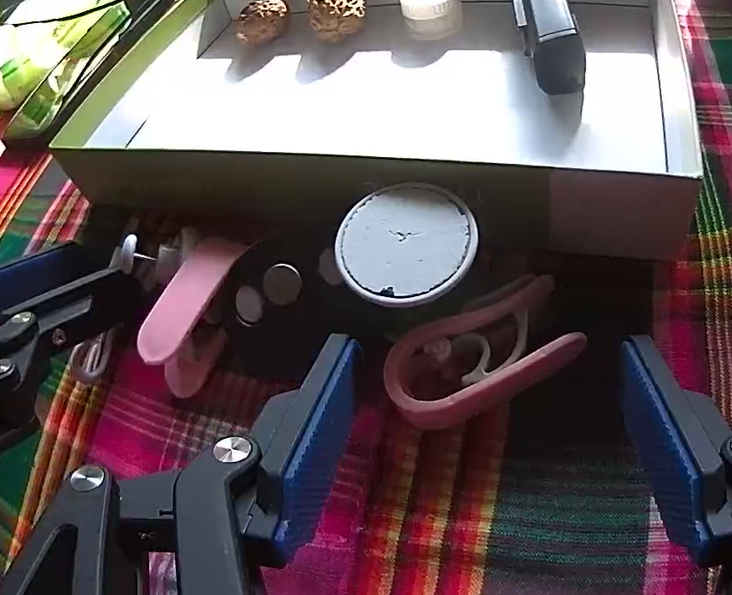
The estimated depth of the surface at (711, 160) from the camera is 141 millimetres.
The distance separating the surface at (85, 387) and the surface at (583, 68) is roughly 213 millimetres.
In this image, the depth of the surface at (394, 497) is roughly 124 millimetres.
Judging by eye, the surface at (507, 380) is 114 millimetres from the camera.
From the viewpoint of this photo, the surface at (85, 387) is 171 millimetres away.
The surface at (653, 238) and the surface at (394, 497) are 94 millimetres apart.
